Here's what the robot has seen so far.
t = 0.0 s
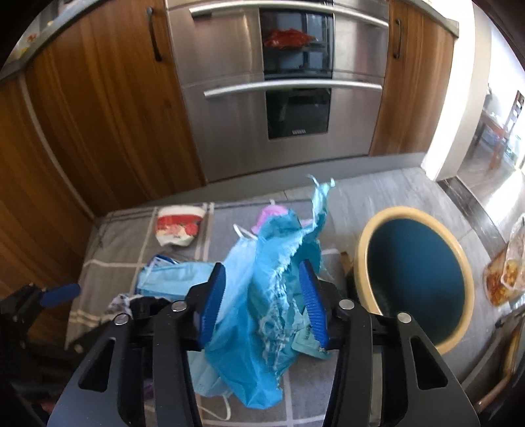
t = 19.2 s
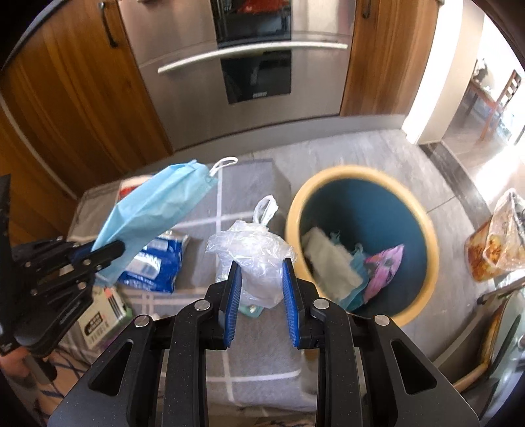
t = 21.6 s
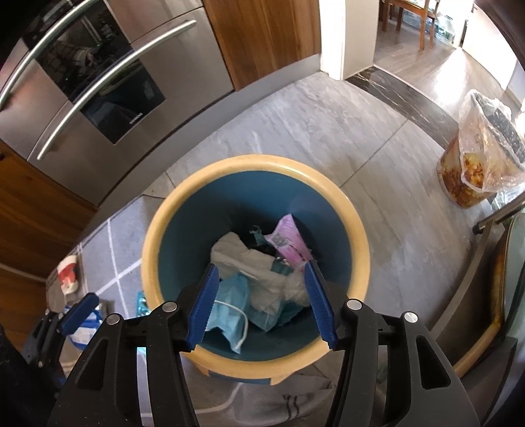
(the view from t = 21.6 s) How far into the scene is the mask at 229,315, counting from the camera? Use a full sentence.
Relative to the camera, the mask at 229,315 sits at a depth of 22.8 cm.
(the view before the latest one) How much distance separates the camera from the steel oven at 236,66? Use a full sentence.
Relative to the camera, the steel oven at 236,66 sits at a depth of 40.9 cm.
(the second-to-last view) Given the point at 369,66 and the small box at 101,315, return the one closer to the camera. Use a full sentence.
Measured from the camera, the closer of the point at 369,66 and the small box at 101,315 is the small box at 101,315.
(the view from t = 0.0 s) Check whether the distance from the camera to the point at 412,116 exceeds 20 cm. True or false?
true
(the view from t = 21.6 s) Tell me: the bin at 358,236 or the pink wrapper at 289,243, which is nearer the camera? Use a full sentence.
Comparing the bin at 358,236 and the pink wrapper at 289,243, the smaller distance from the camera belongs to the bin.
